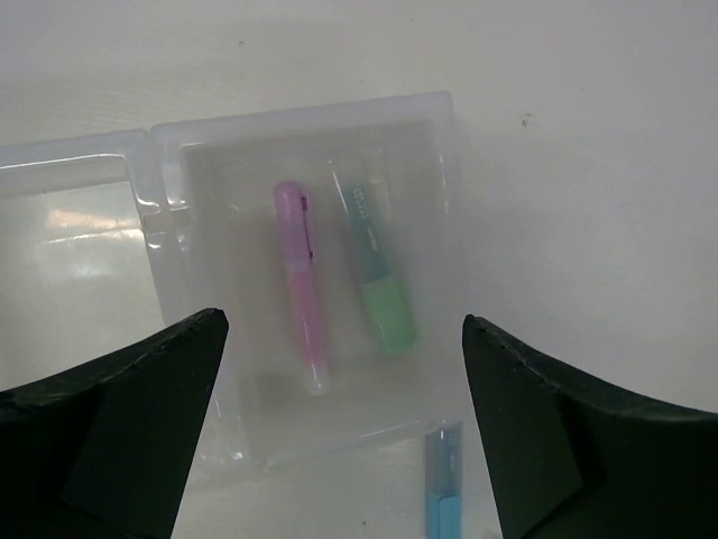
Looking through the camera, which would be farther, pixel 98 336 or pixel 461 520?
pixel 461 520

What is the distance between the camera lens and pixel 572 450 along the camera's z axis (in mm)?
74

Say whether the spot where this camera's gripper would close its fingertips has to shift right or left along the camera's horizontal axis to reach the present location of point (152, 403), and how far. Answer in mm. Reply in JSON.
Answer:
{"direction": "left", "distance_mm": 41}

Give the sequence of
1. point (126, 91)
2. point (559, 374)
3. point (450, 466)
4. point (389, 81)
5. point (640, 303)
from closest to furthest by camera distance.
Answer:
point (559, 374), point (126, 91), point (389, 81), point (450, 466), point (640, 303)

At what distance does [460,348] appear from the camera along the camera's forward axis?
11.16 inches

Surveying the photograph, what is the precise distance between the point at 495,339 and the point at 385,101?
10.9cm

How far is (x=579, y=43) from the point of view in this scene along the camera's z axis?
270 mm

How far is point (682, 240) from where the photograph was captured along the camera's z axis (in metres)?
0.307

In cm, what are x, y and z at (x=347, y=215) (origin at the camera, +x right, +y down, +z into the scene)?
(-0.6, -3.2, 24.3)

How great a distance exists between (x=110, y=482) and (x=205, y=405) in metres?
0.053

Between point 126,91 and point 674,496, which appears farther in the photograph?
point 126,91

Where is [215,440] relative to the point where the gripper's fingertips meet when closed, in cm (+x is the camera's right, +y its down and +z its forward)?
(-5.3, 5.2, 3.2)

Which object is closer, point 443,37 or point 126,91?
point 126,91

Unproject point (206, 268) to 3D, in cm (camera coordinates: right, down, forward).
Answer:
(-6.0, -0.2, 17.2)

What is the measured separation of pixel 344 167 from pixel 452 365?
0.467ft

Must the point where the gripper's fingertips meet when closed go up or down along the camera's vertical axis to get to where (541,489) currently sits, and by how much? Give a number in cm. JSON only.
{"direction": "down", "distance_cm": 2.6}

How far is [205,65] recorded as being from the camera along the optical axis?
0.756 feet

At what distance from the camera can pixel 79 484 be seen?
74 mm

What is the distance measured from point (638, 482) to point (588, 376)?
0.033m

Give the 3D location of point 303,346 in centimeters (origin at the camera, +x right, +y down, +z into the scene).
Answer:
(-3.2, 4.2, 25.4)

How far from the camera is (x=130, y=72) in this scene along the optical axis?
22.4 cm

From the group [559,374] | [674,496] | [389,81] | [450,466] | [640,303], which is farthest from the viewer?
[640,303]

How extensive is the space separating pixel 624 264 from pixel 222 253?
26.4 centimetres

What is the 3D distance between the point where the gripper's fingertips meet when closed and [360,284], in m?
0.100

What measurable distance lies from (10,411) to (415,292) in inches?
8.46

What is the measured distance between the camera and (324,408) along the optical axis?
262 mm

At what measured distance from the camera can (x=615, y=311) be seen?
0.999ft
